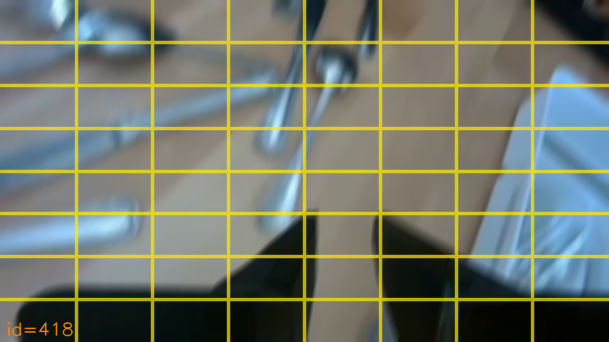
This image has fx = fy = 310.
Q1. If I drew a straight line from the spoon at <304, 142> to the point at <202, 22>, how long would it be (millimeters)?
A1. about 121mm

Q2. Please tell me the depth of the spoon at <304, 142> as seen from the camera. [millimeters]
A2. about 220mm

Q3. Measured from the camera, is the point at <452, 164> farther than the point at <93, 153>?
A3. yes

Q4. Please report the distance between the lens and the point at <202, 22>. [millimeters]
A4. about 230mm

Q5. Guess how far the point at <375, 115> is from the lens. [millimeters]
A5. about 254mm

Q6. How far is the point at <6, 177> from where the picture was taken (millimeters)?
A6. about 150mm

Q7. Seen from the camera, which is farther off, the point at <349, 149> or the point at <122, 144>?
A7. the point at <349, 149>

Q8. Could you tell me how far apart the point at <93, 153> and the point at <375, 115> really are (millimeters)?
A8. about 197mm

